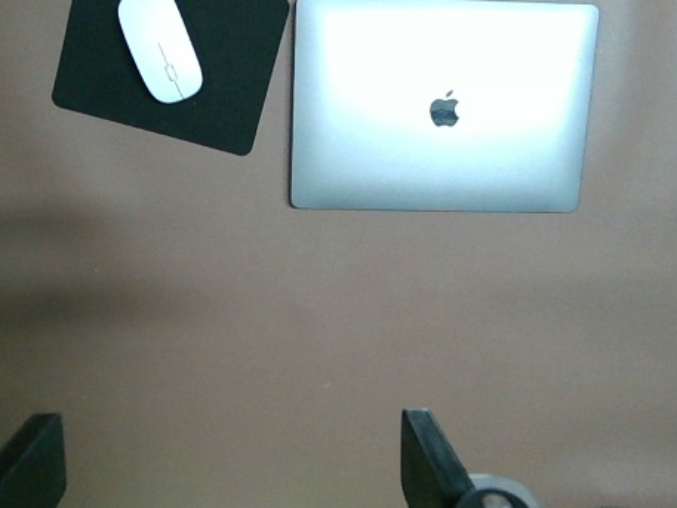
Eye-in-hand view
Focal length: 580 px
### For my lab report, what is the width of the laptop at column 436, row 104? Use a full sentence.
The laptop at column 436, row 104 is approximately 210 mm in width.

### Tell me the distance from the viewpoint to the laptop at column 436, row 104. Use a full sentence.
From the look of it, the laptop at column 436, row 104 is 582 mm from the camera.

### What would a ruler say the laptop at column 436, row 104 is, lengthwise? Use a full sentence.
The object referred to as the laptop at column 436, row 104 is roughly 302 mm long.

